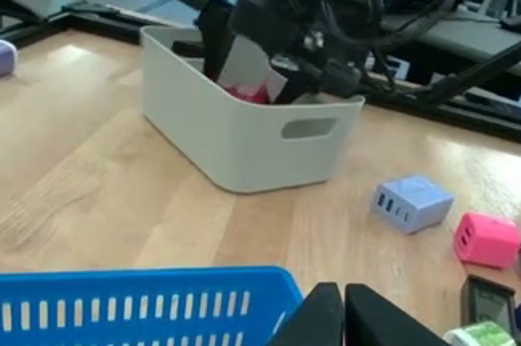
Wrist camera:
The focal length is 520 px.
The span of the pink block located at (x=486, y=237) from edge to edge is 2.0 inches.
